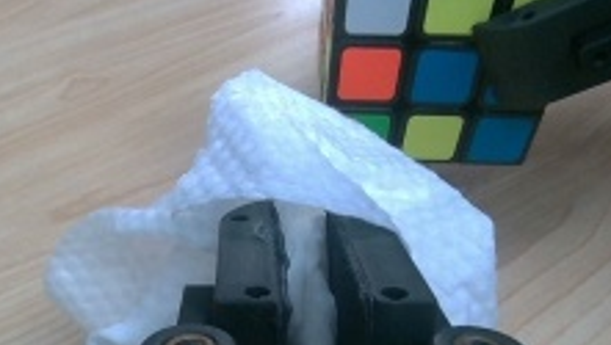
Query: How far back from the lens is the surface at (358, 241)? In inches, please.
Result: Approx. 3.5 inches
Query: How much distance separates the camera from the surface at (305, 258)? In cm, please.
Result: Approx. 9.5 centimeters
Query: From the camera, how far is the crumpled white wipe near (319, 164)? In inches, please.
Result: Approx. 4.0 inches
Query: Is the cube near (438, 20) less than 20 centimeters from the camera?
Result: Yes
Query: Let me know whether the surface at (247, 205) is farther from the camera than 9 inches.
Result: No
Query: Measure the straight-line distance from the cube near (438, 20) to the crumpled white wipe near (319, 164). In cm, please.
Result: Approx. 6.4 centimeters
